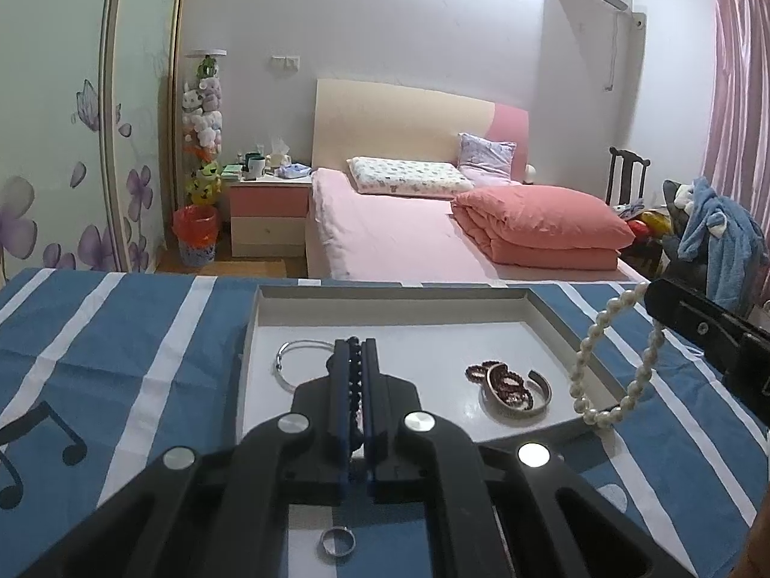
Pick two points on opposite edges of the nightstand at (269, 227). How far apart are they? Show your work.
Real size ≈ 46.4 cm
Opposite edges: (269, 175), (269, 256)
Size in the image = 256 − 175 = 81 px
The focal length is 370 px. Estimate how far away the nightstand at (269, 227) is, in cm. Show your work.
Depth = focal length × real size / size in the image = 370 × 46.4 / 81 = 212.0 cm
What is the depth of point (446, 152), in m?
2.272
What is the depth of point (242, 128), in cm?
208.8
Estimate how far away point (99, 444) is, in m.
0.200
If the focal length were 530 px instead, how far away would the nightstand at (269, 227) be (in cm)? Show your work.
Depth = focal length × real size / size in the image = 530 × 46.4 / 81 = 303.6 cm
